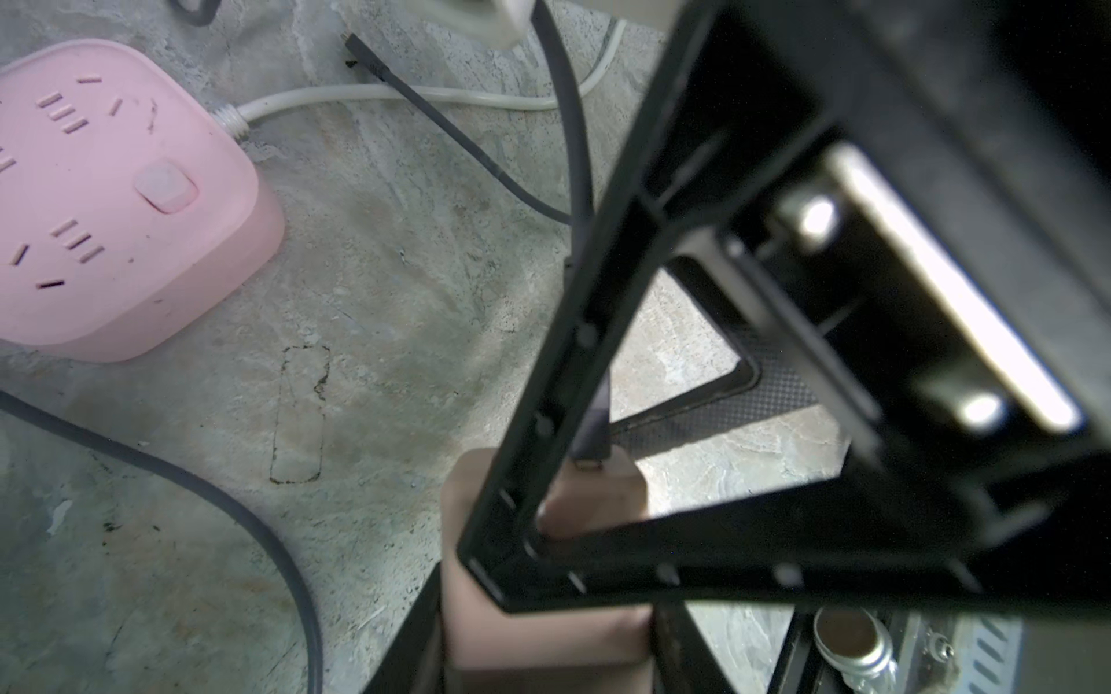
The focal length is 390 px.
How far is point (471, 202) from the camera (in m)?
0.203
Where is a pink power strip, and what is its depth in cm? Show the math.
Location: (144, 220)
Endpoints: (142, 55), (142, 353)
Apparent span = 353 − 55 = 298 px
Physical span ≈ 10.9 cm
Distance from the camera = focal length × physical span / apparent span = 390 × 10.9 / 298 = 14.3 cm
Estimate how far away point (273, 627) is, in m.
0.148
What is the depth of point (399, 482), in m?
0.168
